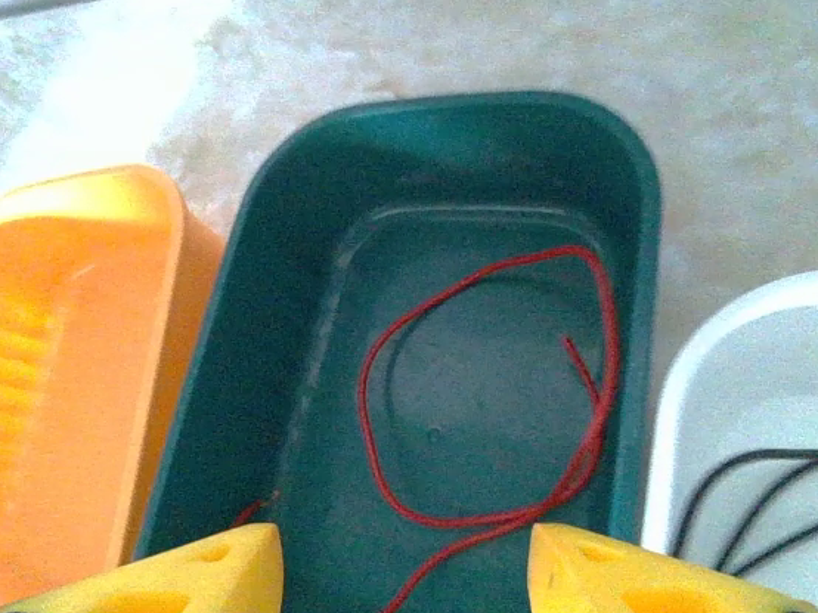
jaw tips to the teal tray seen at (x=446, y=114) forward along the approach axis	0.17 m
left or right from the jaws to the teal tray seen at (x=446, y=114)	right
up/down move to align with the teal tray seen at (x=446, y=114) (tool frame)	up by 0.05 m
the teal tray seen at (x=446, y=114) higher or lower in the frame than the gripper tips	higher
